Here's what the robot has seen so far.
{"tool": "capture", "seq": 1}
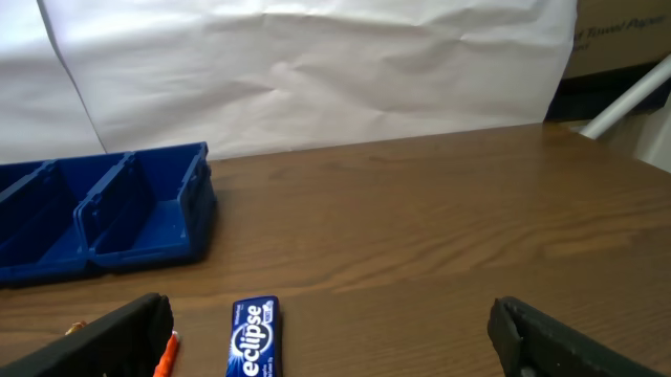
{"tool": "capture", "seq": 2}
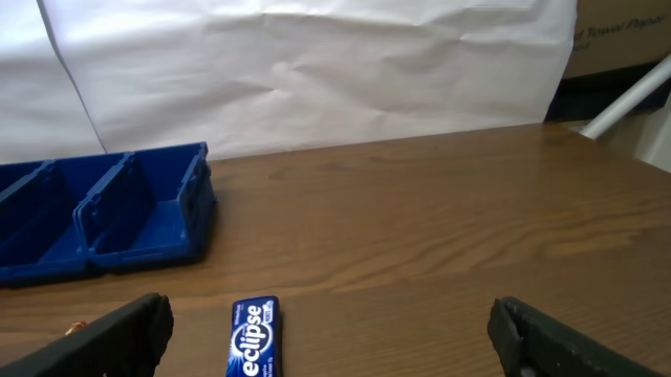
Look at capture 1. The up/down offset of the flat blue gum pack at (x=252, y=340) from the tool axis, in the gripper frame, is 15 centimetres down.
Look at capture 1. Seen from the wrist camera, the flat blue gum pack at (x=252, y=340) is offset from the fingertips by 6 centimetres to the left.
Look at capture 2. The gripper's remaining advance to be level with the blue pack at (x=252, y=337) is 10 centimetres.
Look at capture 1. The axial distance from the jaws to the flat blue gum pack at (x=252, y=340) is 10 centimetres.
